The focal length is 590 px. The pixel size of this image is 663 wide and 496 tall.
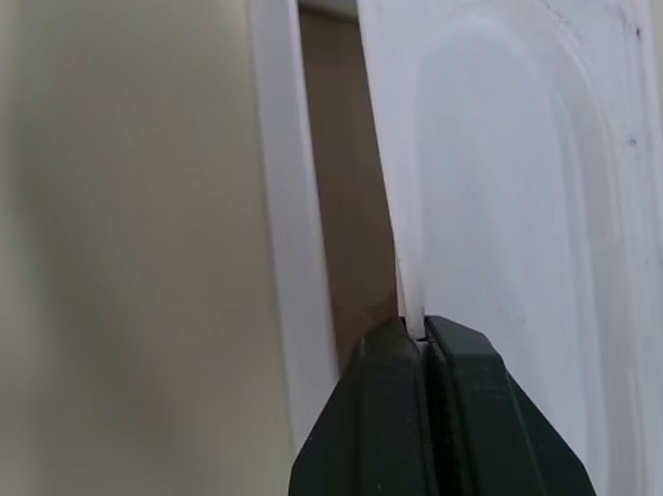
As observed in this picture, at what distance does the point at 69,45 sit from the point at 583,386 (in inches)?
5.88

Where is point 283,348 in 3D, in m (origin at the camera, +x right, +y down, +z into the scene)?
(-0.012, 0.025, 0.144)

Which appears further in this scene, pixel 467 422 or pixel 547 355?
pixel 547 355

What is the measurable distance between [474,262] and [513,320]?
18 mm

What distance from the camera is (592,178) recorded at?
6.32 inches

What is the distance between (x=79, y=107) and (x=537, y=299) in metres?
0.115

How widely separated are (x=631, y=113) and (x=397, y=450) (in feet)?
0.479

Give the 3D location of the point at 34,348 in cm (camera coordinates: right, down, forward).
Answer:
(-5.8, 2.0, 11.6)

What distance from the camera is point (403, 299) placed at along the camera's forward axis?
9.3cm

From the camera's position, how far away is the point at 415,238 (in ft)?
0.325

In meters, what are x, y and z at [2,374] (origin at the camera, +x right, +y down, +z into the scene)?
(-0.062, 0.024, 0.112)

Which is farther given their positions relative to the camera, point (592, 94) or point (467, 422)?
point (592, 94)

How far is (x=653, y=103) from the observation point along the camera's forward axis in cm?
17.4

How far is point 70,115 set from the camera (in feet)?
0.431

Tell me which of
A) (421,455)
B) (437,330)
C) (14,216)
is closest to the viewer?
(421,455)

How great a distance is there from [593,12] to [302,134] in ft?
0.304

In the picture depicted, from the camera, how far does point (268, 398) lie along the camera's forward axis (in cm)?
13.8

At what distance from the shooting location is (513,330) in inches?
5.35

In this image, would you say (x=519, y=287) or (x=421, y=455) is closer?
(x=421, y=455)

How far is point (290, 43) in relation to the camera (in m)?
0.145

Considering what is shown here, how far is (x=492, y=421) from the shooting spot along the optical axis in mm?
64

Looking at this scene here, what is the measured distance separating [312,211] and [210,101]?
41 millimetres

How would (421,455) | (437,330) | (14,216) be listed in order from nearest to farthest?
(421,455) < (437,330) < (14,216)
